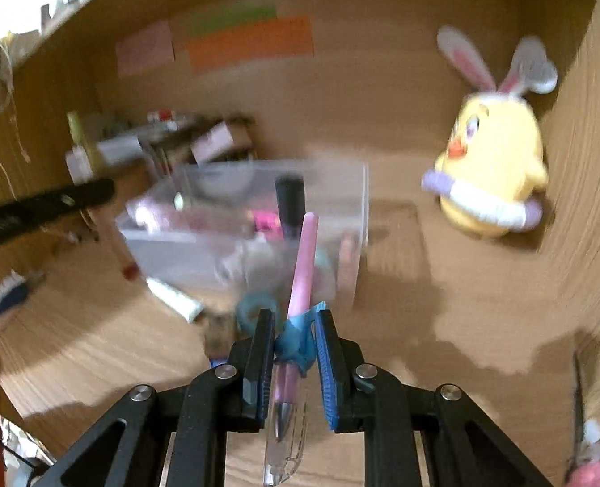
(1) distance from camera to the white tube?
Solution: 24.8 cm
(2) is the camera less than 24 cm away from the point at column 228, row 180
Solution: no
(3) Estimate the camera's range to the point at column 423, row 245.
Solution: 29.9 cm
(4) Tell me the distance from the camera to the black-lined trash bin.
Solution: This image doesn't seem to have a black-lined trash bin in it.
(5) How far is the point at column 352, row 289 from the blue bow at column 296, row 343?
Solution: 12.2 cm
